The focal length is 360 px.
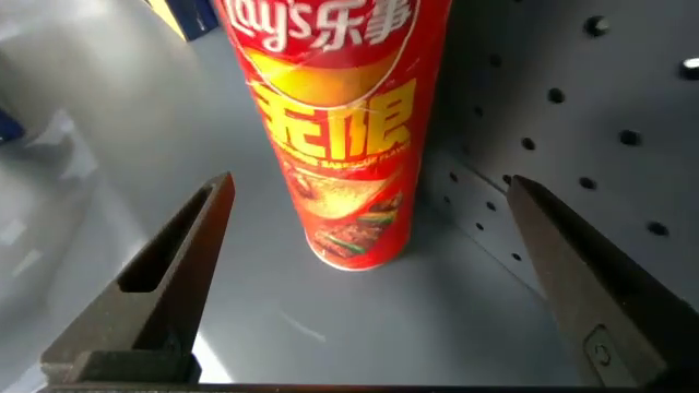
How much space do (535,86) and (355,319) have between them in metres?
0.146

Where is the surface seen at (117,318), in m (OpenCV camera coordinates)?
(-0.045, 0.024, 0.069)

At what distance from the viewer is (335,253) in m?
0.193

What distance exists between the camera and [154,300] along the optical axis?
0.072 metres

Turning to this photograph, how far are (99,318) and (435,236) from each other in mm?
182

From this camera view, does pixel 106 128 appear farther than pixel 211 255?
Yes

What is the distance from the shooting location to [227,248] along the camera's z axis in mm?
233

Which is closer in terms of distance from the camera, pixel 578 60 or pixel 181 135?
pixel 578 60

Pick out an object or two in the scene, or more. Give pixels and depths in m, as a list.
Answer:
- can (344, 131): 0.108 m

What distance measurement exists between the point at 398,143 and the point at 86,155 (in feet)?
0.936

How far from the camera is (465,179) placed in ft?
0.621

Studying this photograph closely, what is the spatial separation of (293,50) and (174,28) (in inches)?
13.88

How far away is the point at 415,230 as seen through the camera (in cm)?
22.4

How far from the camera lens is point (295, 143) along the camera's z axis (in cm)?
11.7

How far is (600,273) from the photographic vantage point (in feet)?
0.263

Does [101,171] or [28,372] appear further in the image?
[101,171]

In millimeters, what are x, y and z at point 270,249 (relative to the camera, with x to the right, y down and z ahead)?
(-50, 34, 229)

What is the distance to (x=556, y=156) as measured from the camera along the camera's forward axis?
0.438 feet
